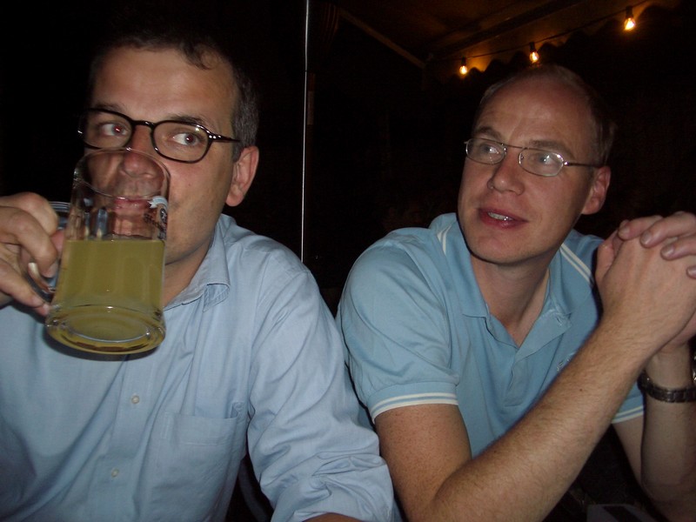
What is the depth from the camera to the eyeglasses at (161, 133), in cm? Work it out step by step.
Edge pixels: (80, 120), (238, 145)
Actual size across the view: about 15.8 cm
Size in pixels = sqrt((238 - 80)^2 + (145 - 120)^2) = 160 px
Focal length: about 700 px
Depth = focal length * actual size / size in pixels = 700 * 15.8 / 160 = 69.1 cm
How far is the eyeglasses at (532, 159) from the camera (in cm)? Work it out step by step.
Edge pixels: (467, 140), (598, 167)
Actual size across the view: about 16.1 cm
Size in pixels = sqrt((598 - 467)^2 + (167 - 140)^2) = 134 px
Depth = focal length * actual size / size in pixels = 700 * 16.1 / 134 = 84.1 cm
